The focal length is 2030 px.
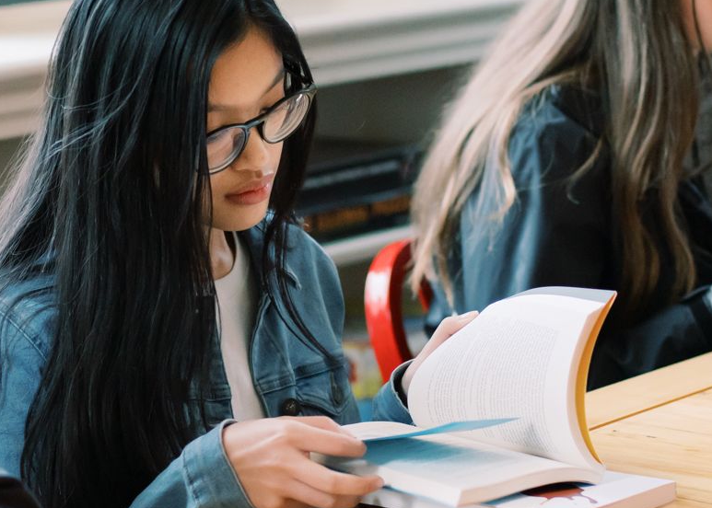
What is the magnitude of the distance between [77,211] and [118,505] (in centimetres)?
23

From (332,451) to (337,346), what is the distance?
363 mm

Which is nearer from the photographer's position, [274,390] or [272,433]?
[272,433]

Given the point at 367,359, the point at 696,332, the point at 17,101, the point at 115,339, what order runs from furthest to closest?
the point at 367,359, the point at 17,101, the point at 696,332, the point at 115,339

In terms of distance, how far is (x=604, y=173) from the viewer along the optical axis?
6.96ft

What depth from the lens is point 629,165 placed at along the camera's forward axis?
2116 mm

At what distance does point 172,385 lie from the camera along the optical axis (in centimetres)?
158

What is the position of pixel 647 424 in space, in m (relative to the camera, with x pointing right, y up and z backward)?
(0.25, -0.14, -1.72)

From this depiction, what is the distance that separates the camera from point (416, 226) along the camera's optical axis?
7.38 ft

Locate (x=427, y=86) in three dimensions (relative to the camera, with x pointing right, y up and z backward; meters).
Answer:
(0.12, 0.29, -3.53)

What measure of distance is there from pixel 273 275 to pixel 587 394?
0.34m

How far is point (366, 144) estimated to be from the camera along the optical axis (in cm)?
356

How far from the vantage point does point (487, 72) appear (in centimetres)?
224

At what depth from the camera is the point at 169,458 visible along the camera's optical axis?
1584mm

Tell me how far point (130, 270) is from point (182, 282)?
4cm

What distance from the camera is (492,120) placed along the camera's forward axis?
2.14 m

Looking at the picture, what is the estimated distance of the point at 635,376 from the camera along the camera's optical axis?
200 cm

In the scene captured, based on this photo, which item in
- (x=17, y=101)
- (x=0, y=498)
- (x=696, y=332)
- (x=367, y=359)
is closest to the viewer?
(x=0, y=498)

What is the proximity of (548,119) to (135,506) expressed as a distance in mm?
795

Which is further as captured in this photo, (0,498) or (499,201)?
(499,201)

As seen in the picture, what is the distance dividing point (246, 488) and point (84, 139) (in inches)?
12.2

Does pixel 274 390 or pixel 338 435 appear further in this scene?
pixel 274 390

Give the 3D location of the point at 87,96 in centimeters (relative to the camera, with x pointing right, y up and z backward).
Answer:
(-21, 12, -157)
